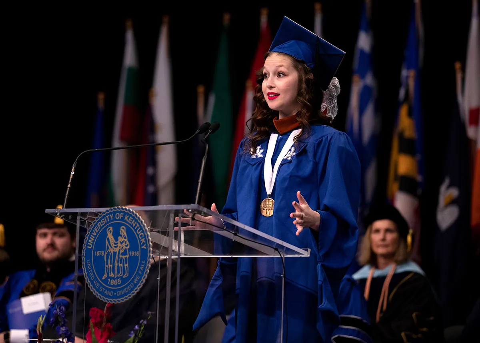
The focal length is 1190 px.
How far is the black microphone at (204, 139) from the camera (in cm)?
407.8
